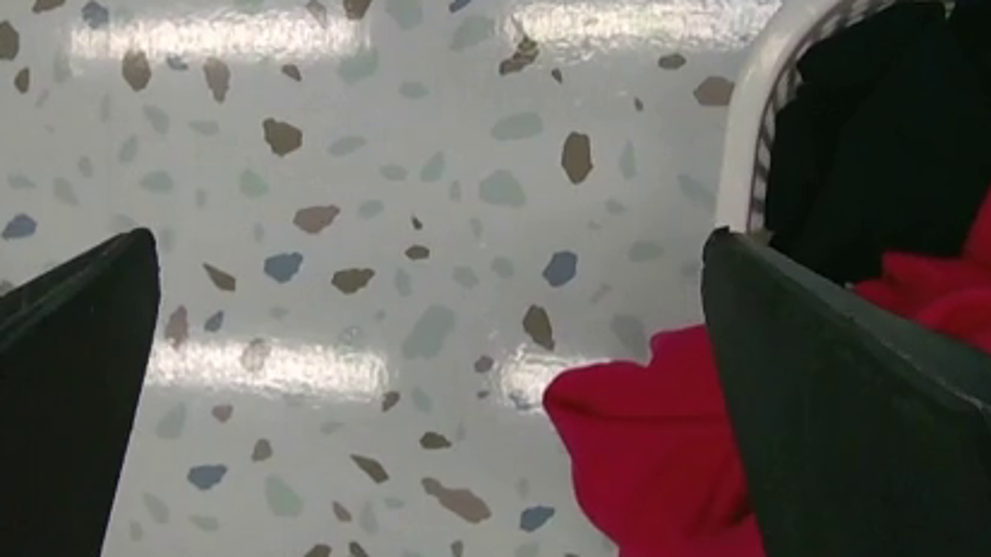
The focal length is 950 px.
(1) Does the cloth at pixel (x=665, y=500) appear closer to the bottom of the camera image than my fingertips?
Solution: Yes.
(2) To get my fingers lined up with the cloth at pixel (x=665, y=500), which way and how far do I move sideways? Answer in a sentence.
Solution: The TCP must translate sideways to align with the cloth at pixel (x=665, y=500), by 6.5 centimetres right.
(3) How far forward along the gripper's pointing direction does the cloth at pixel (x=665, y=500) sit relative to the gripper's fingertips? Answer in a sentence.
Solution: In the pointing direction, the distance still to close between the jaws and the cloth at pixel (x=665, y=500) is 0.9 centimetres.
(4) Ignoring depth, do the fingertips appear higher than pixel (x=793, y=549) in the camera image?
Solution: Yes.
